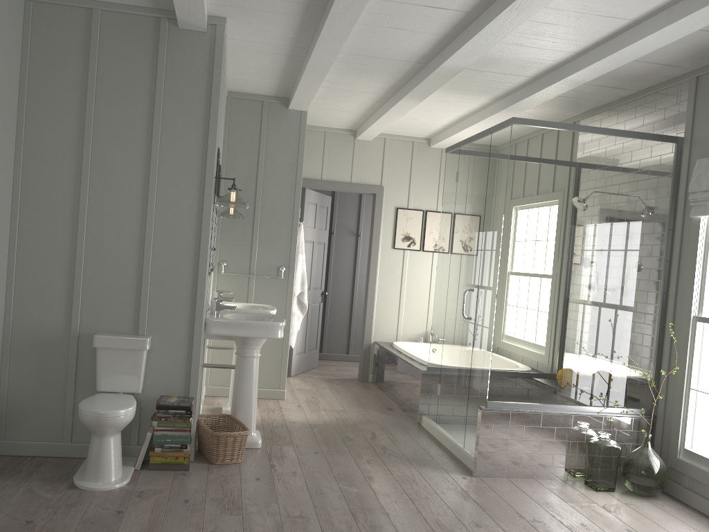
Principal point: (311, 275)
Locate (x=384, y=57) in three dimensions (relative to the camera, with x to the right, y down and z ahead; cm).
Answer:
(51, -152, 427)

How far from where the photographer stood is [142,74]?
374 centimetres

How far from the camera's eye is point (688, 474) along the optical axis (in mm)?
3824

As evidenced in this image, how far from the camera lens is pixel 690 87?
13.3 ft

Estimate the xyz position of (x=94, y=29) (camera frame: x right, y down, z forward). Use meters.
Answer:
(-1.30, -1.48, 3.68)

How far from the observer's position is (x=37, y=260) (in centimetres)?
370

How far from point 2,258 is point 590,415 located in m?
3.85

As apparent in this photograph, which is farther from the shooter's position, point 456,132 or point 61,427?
point 456,132

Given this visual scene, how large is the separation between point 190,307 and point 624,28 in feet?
9.90

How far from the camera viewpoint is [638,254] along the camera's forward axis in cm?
414

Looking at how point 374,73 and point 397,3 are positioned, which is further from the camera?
point 374,73

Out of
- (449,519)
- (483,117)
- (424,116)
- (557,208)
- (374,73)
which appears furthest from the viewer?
(424,116)

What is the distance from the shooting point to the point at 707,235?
389cm

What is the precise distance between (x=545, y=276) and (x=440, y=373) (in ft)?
4.18

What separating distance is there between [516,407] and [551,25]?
237 cm

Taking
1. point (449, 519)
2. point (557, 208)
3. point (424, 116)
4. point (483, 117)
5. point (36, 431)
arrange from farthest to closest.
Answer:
1. point (424, 116)
2. point (483, 117)
3. point (557, 208)
4. point (36, 431)
5. point (449, 519)

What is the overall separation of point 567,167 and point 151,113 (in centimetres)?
270

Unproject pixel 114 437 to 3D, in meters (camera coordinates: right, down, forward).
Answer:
(-1.10, 0.90, 3.42)

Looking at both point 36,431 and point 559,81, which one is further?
point 559,81

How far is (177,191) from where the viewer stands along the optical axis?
3797mm

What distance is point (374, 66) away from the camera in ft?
14.8

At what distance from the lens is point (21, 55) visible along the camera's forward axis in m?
3.63

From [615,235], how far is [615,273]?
26cm
